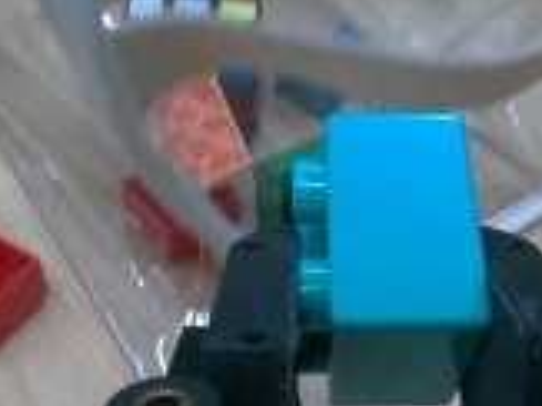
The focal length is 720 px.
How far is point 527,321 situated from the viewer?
0.077 m

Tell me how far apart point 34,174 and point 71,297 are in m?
0.067

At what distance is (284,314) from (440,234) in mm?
26

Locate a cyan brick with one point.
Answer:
[397,224]

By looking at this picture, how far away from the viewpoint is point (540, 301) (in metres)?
0.081

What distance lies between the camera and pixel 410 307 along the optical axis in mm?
88

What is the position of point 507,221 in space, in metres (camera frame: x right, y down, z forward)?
(0.098, 0.008, 0.292)

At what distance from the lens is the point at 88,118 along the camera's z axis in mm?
332

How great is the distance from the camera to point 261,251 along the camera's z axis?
0.096 m

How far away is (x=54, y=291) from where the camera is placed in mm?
267

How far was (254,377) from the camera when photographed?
0.072 meters

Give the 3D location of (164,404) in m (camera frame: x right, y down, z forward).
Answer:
(-0.010, 0.020, 0.071)

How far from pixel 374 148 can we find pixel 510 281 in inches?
1.12

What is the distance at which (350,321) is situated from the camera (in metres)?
0.087
